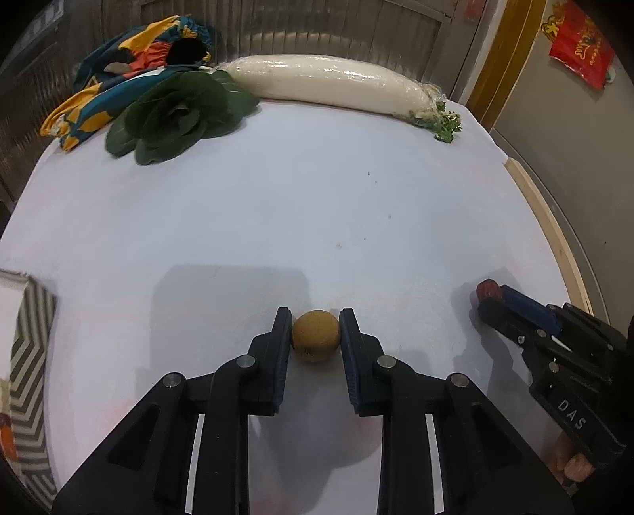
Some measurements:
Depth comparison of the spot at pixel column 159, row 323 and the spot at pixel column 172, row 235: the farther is the spot at pixel column 172, row 235.
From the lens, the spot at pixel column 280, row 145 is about 21.1 centimeters away.
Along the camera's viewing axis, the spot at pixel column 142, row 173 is 17.5 centimeters out.
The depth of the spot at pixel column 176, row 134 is 19.4 centimeters.
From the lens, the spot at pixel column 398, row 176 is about 21.0 centimeters away.
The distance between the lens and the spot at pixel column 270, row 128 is 22.6 centimeters.
